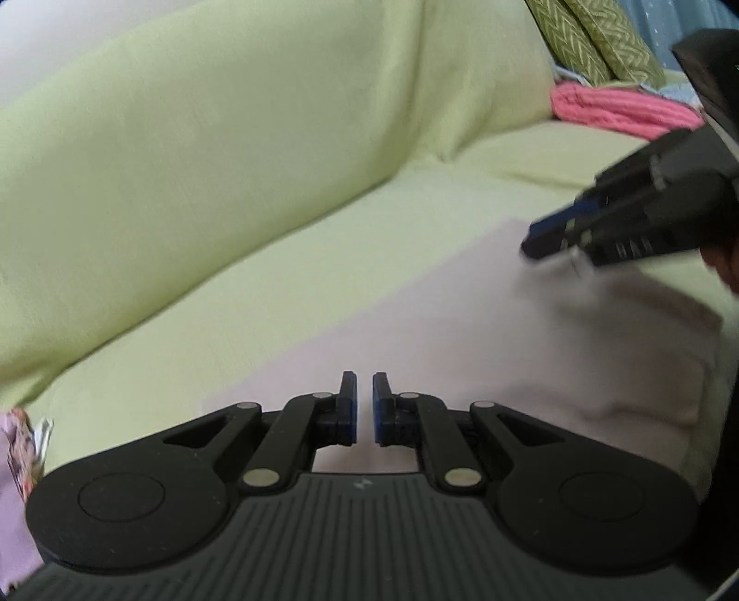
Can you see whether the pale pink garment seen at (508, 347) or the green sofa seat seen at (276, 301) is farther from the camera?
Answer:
The green sofa seat.
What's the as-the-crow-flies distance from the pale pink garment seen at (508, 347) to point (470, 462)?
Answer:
Approx. 16.0 cm.
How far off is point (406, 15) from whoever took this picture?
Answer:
Approx. 46.7 cm.
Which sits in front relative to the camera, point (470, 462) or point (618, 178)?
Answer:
Point (470, 462).
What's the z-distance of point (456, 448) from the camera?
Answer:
Approx. 6.9 cm.
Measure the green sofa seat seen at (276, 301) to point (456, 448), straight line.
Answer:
Approx. 30.9 cm.
